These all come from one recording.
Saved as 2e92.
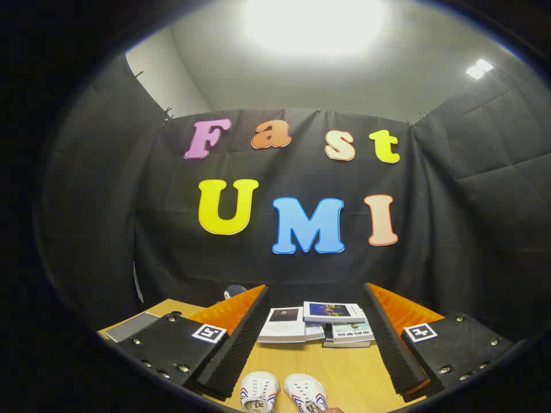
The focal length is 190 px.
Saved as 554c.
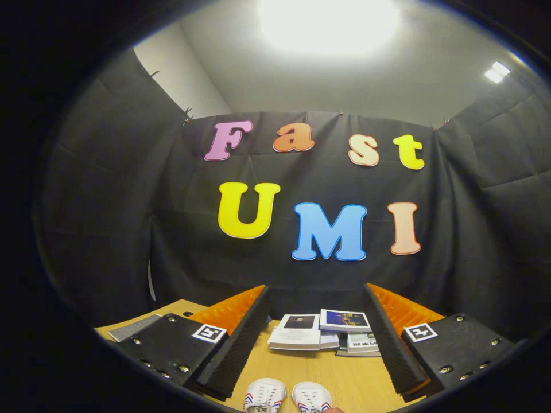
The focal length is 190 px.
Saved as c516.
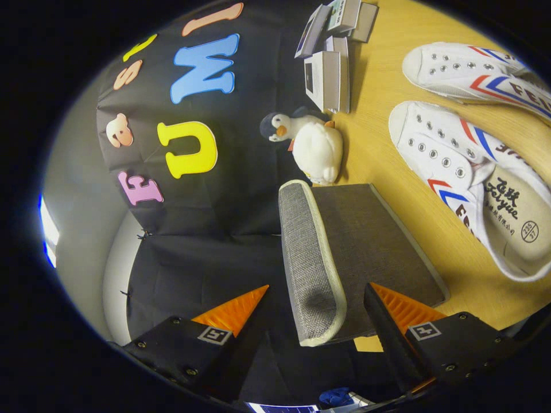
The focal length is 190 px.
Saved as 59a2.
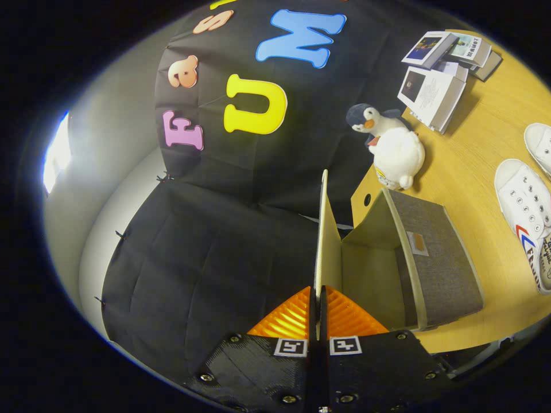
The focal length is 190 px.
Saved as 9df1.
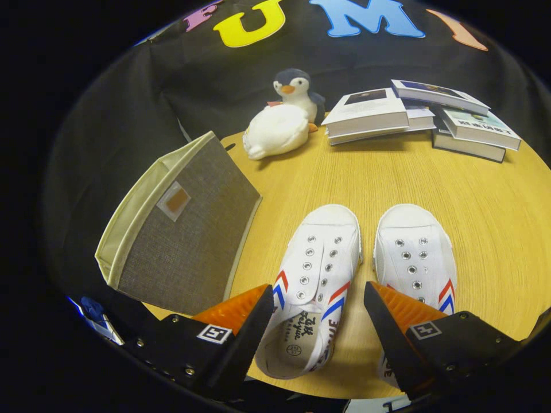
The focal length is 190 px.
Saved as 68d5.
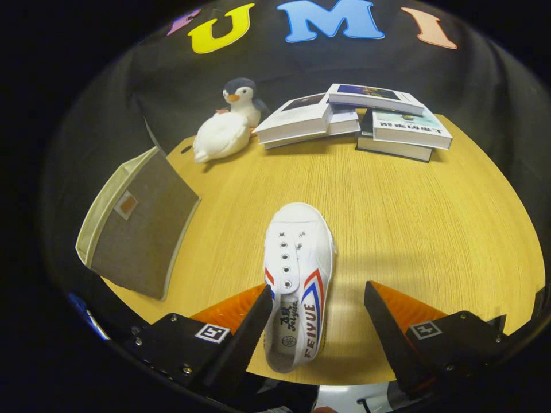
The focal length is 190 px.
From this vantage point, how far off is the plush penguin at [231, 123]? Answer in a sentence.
The range from the camera to the plush penguin at [231, 123] is 448 mm.
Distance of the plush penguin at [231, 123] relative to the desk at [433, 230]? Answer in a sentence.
The plush penguin at [231, 123] lies at a distance from the desk at [433, 230] of about 516 mm.
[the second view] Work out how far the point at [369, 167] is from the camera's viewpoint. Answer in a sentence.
The point at [369, 167] is at a depth of 887 mm.
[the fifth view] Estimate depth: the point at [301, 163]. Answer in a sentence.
The range from the camera to the point at [301, 163] is 398 mm.
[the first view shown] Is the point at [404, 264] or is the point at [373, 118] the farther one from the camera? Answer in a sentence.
Given the point at [404, 264] and the point at [373, 118], the farther one from the lens is the point at [373, 118].
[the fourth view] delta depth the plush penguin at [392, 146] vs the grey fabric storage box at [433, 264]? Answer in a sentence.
The distance from the camera to the plush penguin at [392, 146] minus the distance to the grey fabric storage box at [433, 264] comes out to 223 mm.
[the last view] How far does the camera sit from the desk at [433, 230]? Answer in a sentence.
The desk at [433, 230] is at a depth of 198 mm.
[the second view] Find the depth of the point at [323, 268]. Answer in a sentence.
The estimated depth of the point at [323, 268] from the camera is 828 mm.
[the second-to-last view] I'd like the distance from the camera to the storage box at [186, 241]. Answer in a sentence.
Measured from the camera, the storage box at [186, 241] is 215 mm away.
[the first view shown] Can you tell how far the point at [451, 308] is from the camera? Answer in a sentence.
The camera is separated from the point at [451, 308] by 420 mm.
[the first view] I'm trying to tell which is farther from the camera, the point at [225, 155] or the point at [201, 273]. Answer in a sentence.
Of the point at [225, 155] and the point at [201, 273], the one with the larger depth is the point at [225, 155].
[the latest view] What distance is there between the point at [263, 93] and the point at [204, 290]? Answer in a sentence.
The real-world distance between the point at [263, 93] and the point at [204, 290] is approximately 785 mm.
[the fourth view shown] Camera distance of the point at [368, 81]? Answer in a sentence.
The distance from the camera to the point at [368, 81] comes out to 507 mm.
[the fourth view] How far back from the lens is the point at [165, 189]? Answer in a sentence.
The point at [165, 189] is at a depth of 1154 mm.
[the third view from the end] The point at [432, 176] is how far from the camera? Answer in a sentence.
The estimated depth of the point at [432, 176] from the camera is 334 mm.
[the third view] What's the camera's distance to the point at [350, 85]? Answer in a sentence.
The estimated depth of the point at [350, 85] from the camera is 324 mm.
